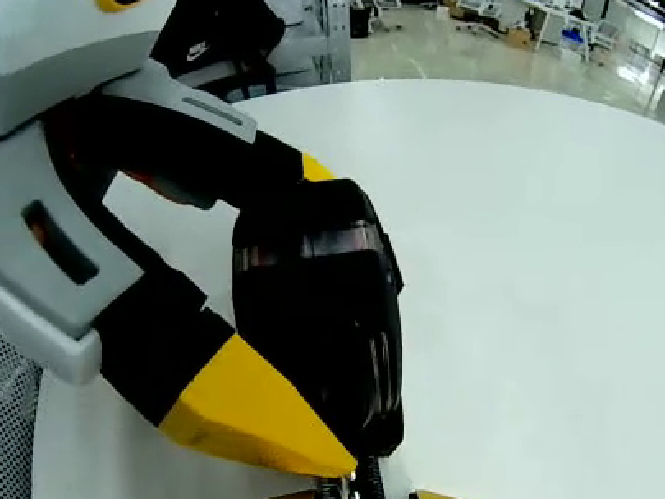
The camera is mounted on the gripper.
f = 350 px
the depth at point 260,404? Give it in cm. 6.9 cm
Check whether the distance from the camera to point 435,355 is below 10 cm. Write 1 for yes and 0 for no. 0
Tell me the distance between the camera and point 473,389. Give it in cm. 14.3 cm
Which is closer to where the photo was taken from, point 105,233 or point 624,214? point 105,233
